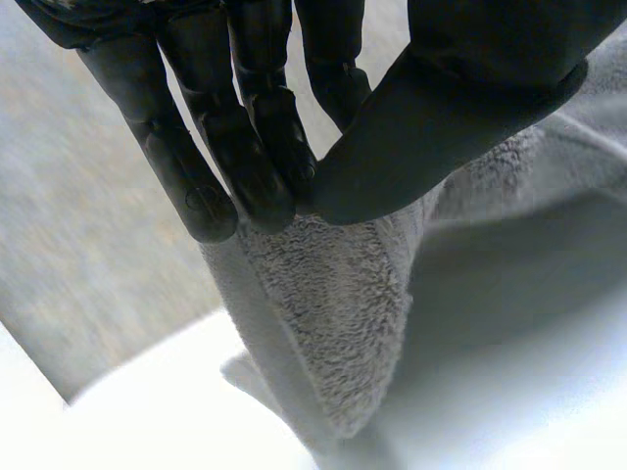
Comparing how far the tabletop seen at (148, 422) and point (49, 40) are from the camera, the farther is point (49, 40).
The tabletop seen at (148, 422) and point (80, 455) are 8.4 cm apart.
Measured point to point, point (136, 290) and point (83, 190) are 16.8 cm apart.
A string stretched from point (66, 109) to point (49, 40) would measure 9.0 cm.
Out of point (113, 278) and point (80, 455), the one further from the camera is point (113, 278).
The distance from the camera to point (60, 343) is 57.5 cm.
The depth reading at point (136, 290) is 59.9 cm.
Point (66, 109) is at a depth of 53.6 cm.
